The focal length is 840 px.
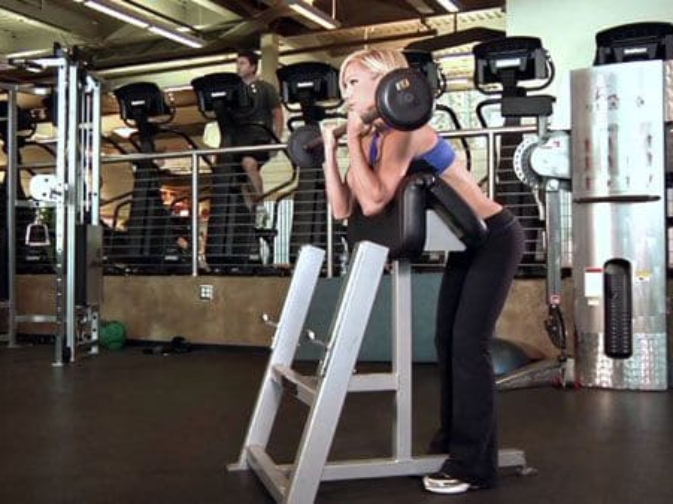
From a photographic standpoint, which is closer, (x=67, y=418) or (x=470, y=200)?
(x=470, y=200)

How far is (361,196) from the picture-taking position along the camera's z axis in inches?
86.9

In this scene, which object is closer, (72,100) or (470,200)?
(470,200)

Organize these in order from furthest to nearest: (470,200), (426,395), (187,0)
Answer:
(187,0), (426,395), (470,200)

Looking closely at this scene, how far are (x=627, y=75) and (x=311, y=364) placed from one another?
2519 mm

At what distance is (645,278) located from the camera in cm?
404

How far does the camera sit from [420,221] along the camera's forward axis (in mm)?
2151

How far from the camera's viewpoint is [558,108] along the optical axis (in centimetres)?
422

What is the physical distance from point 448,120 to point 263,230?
7.55 feet

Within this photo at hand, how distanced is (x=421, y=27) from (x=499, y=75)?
6327 mm

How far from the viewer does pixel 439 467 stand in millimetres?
2356

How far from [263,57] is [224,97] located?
5218 millimetres

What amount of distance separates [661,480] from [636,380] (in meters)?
1.75

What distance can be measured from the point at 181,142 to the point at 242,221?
396 inches

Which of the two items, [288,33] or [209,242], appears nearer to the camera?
[209,242]

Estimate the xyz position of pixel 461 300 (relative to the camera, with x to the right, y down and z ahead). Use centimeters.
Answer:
(35, 13, 231)

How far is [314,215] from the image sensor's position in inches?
229

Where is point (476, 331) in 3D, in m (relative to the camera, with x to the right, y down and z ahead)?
(0.38, 0.22, 2.27)

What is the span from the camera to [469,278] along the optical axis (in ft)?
7.56

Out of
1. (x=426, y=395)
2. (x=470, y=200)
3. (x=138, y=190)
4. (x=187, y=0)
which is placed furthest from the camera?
(x=187, y=0)

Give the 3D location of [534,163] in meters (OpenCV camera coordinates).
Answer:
(0.99, -0.44, 4.17)

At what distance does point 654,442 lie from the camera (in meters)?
2.87

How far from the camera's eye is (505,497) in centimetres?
221
